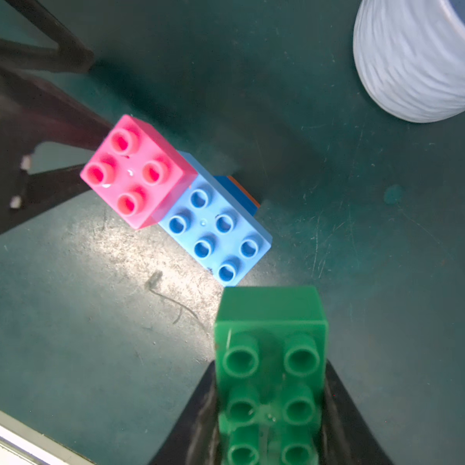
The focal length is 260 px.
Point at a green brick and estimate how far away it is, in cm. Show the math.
Position in the image: (271, 322)
Opposite edges: (216, 375), (324, 375)
Size in the image = 324 − 216 = 108 px
True size ≈ 2.9 cm
Distance = focal length × true size / size in the image = 260 × 2.9 / 108 = 7.0 cm
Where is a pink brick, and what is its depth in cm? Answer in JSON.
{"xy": [136, 171], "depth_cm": 10.9}
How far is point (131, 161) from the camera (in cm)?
10.8
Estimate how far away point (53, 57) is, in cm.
15.8
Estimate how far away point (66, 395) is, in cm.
24.2
